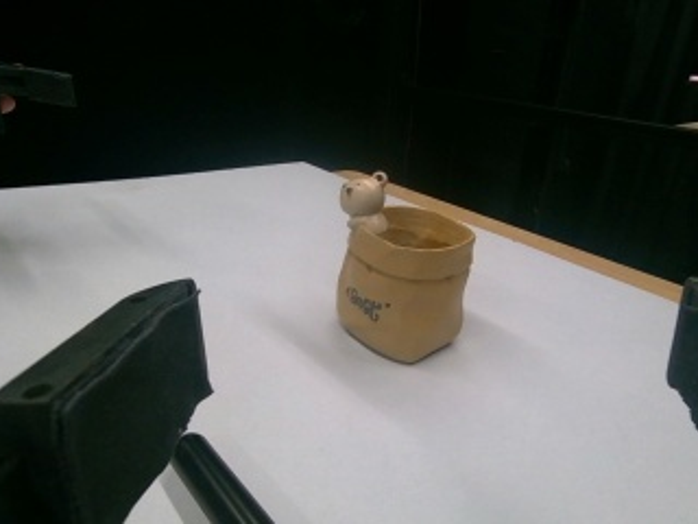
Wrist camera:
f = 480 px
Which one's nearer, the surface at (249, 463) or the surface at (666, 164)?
The closer one is the surface at (249, 463).
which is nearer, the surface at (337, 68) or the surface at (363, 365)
That's the surface at (363, 365).
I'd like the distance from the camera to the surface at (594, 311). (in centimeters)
Roughly 37.0 centimetres.
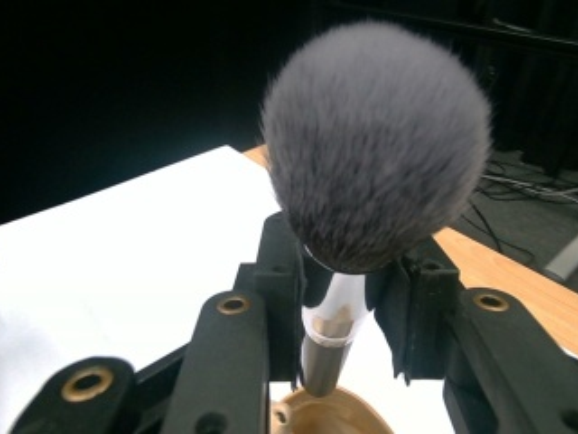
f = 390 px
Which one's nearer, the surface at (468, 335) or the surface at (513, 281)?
The closer one is the surface at (468, 335).
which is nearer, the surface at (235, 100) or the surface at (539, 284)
That's the surface at (539, 284).
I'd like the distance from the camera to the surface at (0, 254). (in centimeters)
Roughly 43.3 centimetres.
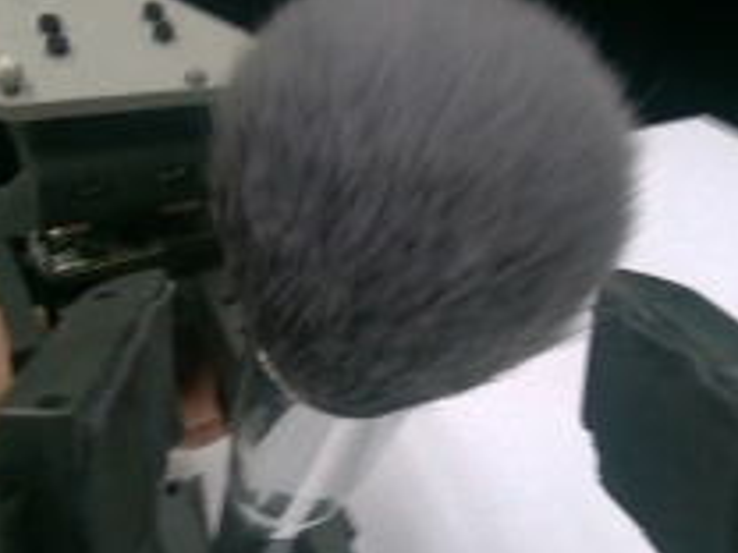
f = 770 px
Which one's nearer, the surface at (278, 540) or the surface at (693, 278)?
The closer one is the surface at (278, 540).
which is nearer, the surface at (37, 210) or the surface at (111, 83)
That's the surface at (111, 83).
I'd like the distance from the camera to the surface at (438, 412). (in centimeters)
Roughly 33.1 centimetres.
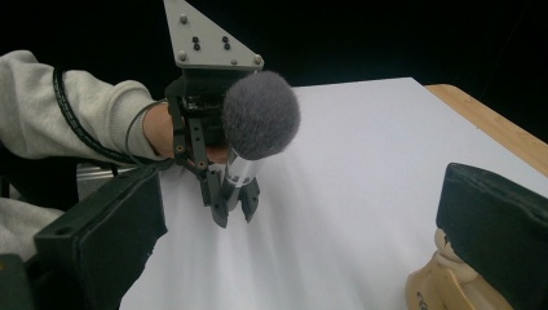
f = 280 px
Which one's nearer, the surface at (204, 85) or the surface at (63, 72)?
The closer one is the surface at (204, 85).
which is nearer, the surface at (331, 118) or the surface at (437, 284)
That's the surface at (437, 284).
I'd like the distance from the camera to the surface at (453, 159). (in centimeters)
Roughly 38.9 centimetres.
